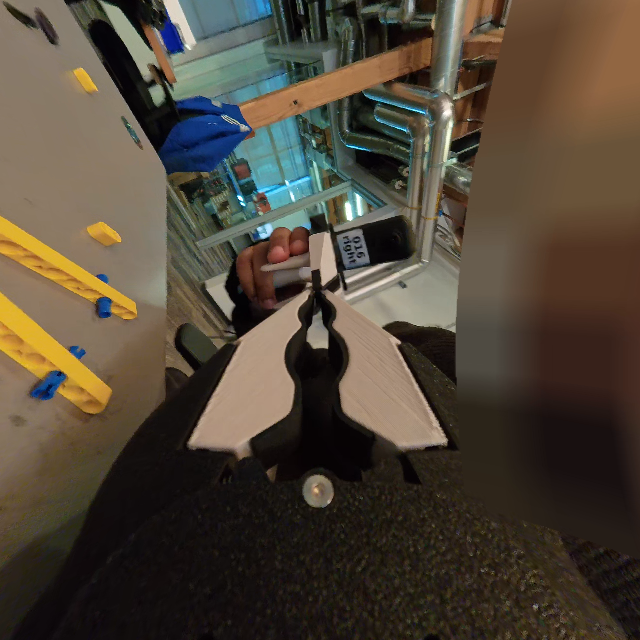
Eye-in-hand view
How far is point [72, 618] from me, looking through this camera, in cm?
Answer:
3.8 cm.
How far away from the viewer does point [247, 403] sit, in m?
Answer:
0.074 m.
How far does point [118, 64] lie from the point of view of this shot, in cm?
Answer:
143.3 cm.
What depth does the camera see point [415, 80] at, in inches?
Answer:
107.9 in.
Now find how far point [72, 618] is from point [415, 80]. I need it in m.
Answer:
3.812 m.
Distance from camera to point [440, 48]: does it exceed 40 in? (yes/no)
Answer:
Yes.
